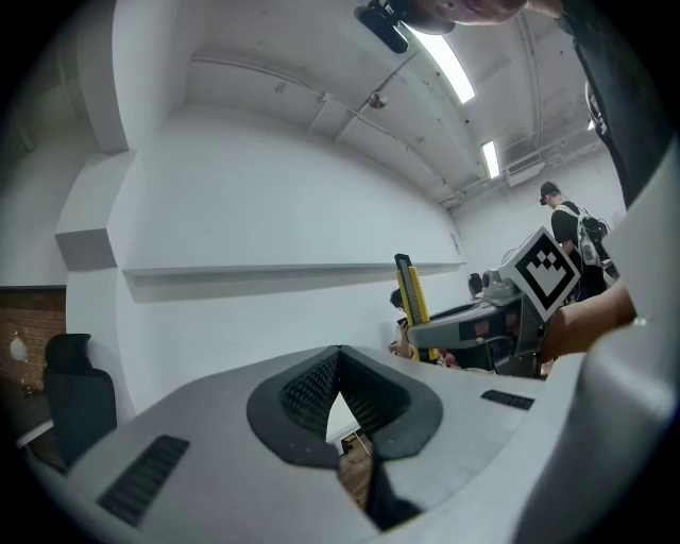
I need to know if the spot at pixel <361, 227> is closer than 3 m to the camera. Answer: Yes
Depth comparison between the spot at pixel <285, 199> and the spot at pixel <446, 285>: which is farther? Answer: the spot at pixel <446, 285>
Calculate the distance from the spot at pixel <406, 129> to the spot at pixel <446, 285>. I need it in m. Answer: Close to 2.38 m.
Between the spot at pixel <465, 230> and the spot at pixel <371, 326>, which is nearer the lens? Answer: The spot at pixel <371, 326> is closer.
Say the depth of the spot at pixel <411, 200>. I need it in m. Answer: The camera is 2.16 m from the spot at pixel <411, 200>.
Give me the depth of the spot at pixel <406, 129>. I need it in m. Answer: About 1.58 m.
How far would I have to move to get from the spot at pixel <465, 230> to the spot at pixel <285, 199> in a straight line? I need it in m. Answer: Approximately 3.88 m.
